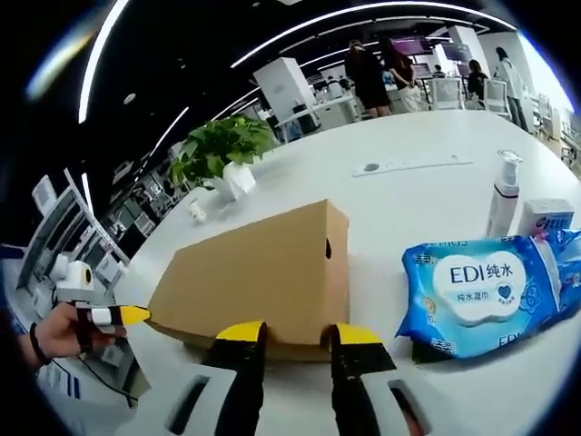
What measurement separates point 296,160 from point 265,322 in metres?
0.687

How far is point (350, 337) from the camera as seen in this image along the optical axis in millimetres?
87

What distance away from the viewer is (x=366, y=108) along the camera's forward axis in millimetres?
2107

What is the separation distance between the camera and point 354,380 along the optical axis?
2.17 inches

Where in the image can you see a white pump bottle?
(502,195)

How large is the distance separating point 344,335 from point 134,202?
6.142 meters

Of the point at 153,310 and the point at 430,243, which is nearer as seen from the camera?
the point at 430,243

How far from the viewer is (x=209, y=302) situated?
155 millimetres

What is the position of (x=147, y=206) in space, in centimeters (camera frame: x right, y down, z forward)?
(-425.9, -77.5, 417.0)

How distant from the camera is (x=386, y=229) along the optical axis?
262 millimetres

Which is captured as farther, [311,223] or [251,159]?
[251,159]

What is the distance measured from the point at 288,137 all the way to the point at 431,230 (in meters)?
4.013

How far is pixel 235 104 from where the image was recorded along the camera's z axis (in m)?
4.870

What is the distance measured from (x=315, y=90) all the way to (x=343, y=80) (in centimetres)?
96.6

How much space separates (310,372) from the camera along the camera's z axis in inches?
6.35

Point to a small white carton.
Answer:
[545,215]

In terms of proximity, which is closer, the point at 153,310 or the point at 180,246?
the point at 153,310

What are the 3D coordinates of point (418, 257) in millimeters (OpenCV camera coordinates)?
(122, 24, 166)

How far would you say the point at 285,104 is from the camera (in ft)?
14.900
